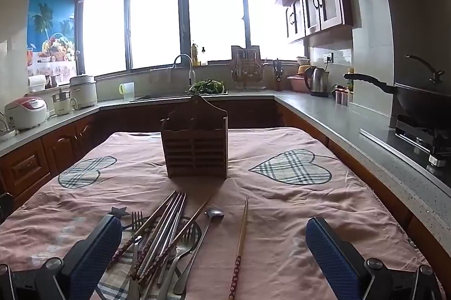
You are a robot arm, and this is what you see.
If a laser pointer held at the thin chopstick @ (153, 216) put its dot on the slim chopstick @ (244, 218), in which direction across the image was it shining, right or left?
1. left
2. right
2
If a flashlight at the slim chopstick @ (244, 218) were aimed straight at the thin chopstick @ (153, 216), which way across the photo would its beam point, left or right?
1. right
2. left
2
